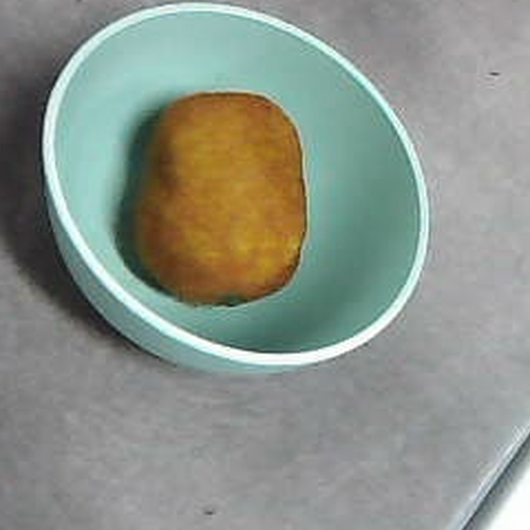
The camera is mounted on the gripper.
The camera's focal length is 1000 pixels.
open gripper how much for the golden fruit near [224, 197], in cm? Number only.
5.4
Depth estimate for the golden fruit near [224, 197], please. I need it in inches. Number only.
12.0
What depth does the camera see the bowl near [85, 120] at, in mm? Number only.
306
